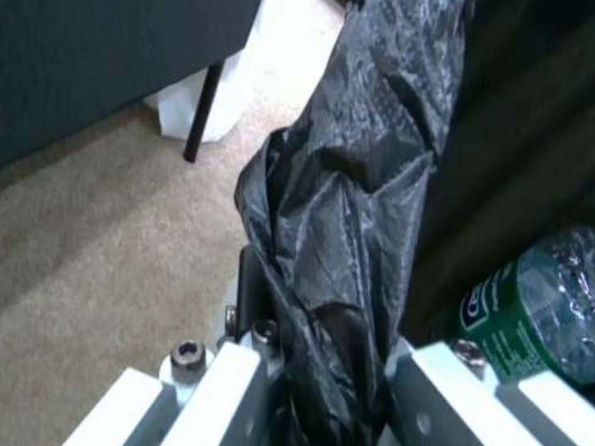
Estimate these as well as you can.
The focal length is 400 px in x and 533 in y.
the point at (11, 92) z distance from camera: 31 cm
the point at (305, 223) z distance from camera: 11 cm
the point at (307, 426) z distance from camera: 10 cm
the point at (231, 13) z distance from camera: 58 cm
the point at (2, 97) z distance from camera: 30 cm
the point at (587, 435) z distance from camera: 7 cm
